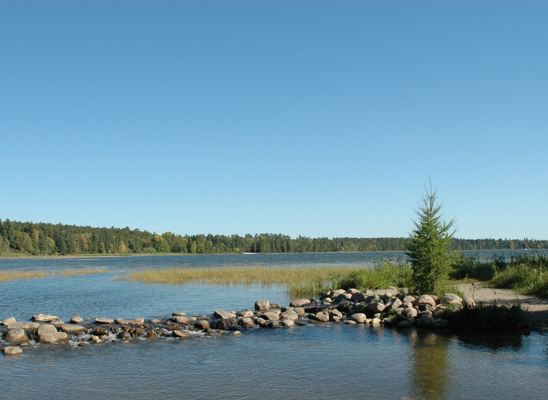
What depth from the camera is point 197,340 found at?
16.1 meters

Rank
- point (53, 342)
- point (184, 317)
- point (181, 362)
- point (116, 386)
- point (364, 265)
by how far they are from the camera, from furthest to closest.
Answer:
point (364, 265) → point (184, 317) → point (53, 342) → point (181, 362) → point (116, 386)

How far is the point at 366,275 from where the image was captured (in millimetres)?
28406

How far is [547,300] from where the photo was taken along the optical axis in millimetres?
21000

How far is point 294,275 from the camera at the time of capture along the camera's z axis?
38.9m

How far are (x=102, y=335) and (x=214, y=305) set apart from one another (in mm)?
9302

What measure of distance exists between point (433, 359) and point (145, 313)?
48.4 ft

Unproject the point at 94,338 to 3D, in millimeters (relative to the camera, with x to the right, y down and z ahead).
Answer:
(-6592, 5095, 15727)

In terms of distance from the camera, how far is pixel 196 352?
1434 centimetres

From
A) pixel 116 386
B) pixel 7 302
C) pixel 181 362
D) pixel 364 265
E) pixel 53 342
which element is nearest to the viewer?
pixel 116 386

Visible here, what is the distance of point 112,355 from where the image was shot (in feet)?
45.3

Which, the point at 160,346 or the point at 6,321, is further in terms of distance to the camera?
the point at 6,321

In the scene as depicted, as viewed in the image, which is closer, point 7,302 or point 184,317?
point 184,317

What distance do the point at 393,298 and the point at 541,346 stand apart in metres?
7.57

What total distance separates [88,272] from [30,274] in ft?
22.7

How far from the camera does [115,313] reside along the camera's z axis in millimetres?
22438

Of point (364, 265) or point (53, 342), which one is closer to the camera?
point (53, 342)

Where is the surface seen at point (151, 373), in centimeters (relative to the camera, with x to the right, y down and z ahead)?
(-341, 481, 1184)

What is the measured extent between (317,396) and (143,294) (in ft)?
77.1

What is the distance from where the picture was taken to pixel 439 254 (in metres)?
21.6

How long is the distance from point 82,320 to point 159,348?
6.68 meters

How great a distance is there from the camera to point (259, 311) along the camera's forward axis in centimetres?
2239

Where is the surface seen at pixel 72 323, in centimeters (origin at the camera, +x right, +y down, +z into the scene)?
(-896, 550, 1903)
